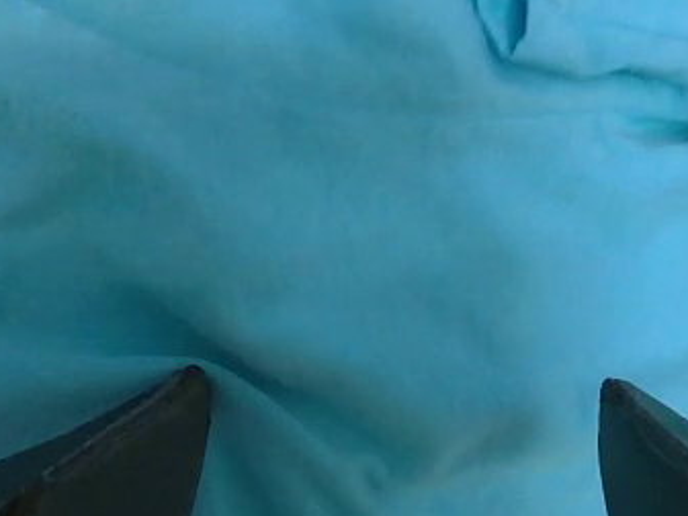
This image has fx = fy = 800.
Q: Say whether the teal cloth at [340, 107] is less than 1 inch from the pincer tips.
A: nope
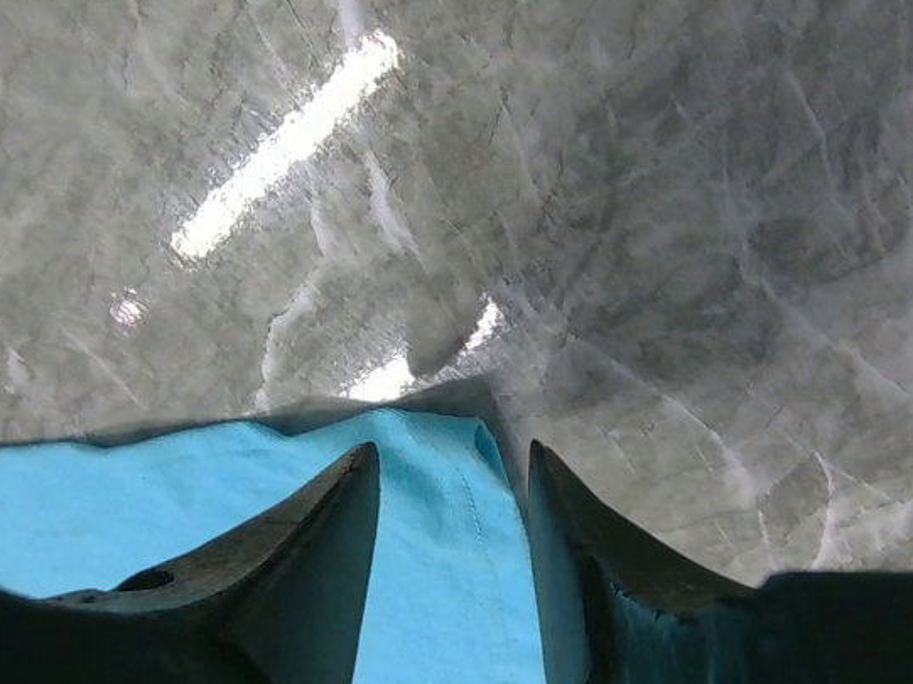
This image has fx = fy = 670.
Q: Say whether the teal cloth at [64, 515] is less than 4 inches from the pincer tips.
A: nope
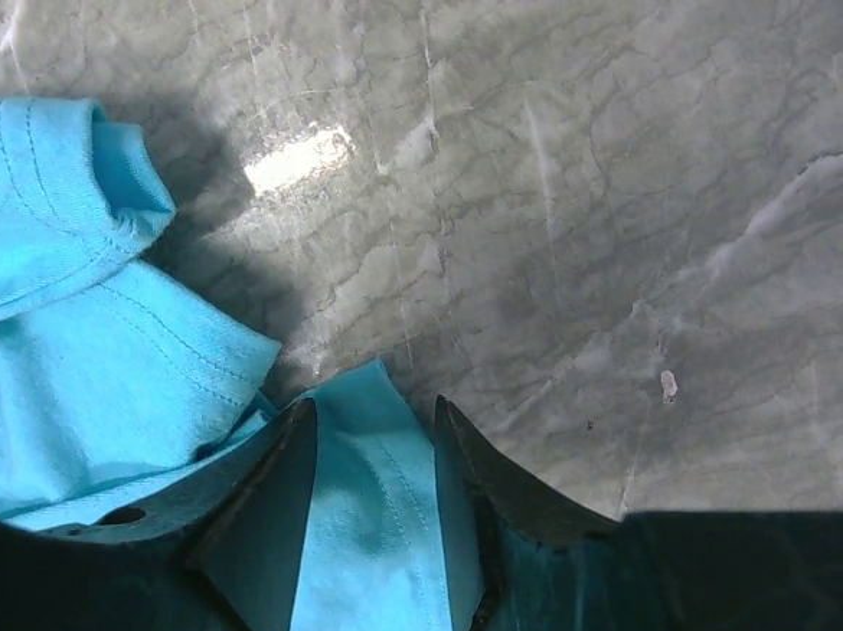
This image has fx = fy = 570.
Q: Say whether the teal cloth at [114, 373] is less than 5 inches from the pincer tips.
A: yep
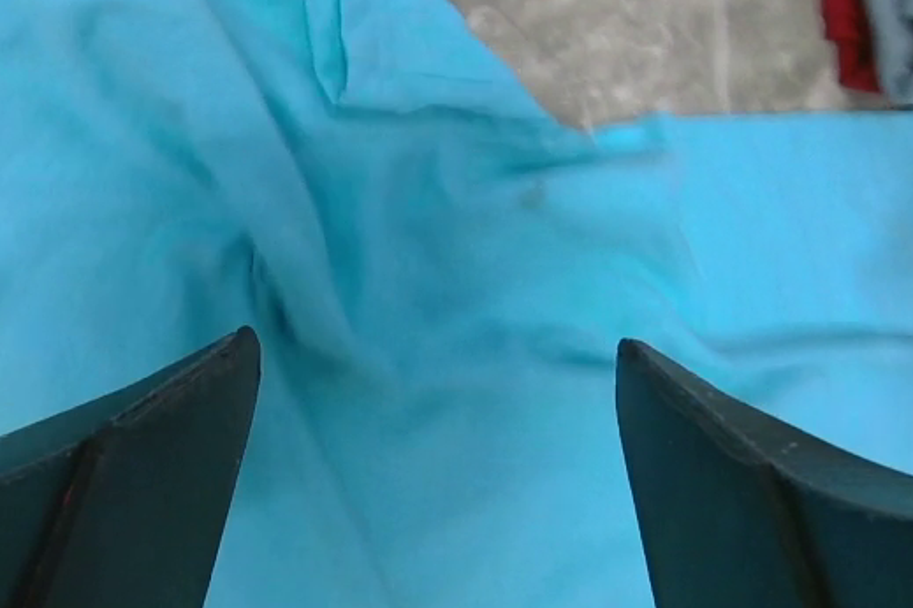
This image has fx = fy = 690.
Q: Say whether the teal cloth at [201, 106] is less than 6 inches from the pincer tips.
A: yep
